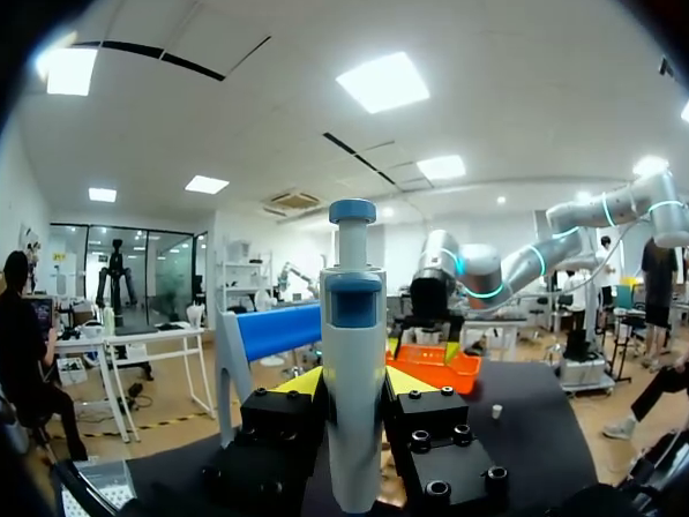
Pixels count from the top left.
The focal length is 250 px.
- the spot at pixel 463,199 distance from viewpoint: 4.06 m
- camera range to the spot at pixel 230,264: 4.36 m
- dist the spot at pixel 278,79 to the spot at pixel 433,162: 2.20 m
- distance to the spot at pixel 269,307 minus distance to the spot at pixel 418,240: -2.52 m
